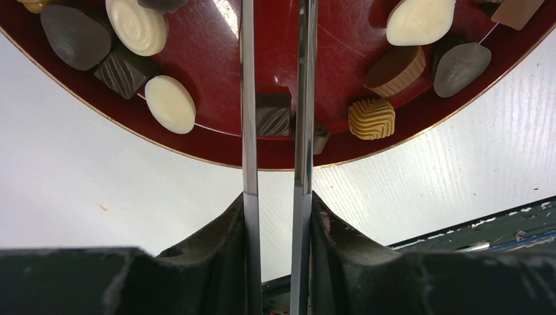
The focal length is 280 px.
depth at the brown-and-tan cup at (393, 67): 0.165 metres.
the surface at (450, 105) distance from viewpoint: 0.179 metres.
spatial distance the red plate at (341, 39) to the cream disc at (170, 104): 0.112 metres.
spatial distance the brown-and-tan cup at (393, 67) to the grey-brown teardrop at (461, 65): 0.039 metres.
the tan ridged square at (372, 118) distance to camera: 0.178 metres.
